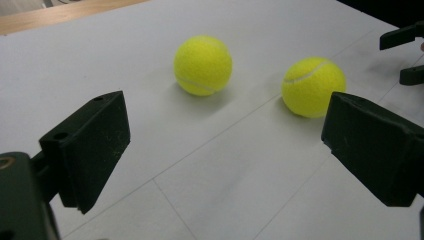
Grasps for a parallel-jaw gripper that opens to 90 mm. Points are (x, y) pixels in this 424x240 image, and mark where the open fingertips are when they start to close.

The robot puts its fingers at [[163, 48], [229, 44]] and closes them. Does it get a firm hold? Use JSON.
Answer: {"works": false, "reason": "misses"}

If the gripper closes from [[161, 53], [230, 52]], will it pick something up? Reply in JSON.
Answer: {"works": false, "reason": "slips"}

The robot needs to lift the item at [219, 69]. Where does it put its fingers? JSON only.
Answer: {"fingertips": [[171, 57], [235, 82]]}

